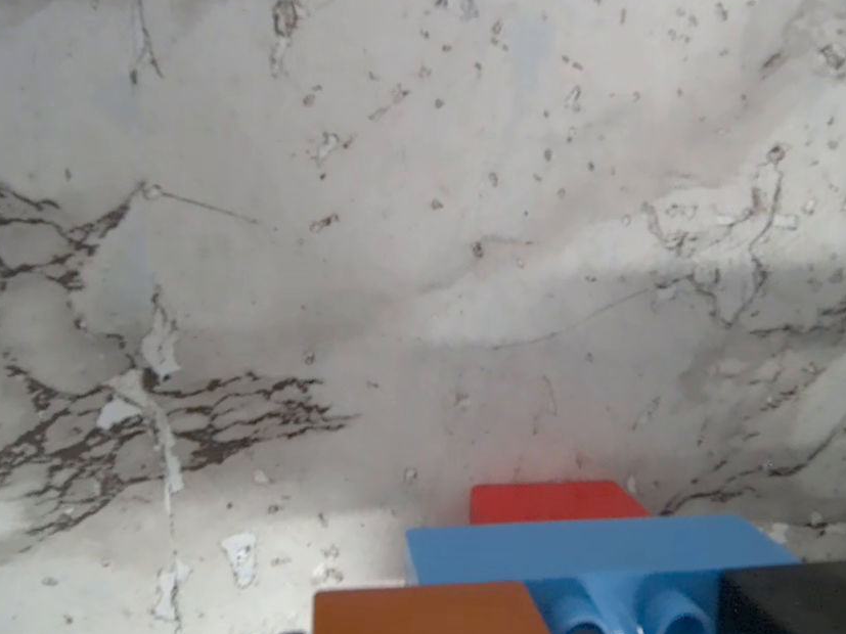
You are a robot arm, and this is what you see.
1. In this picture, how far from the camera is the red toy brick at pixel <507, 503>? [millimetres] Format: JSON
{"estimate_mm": 137}
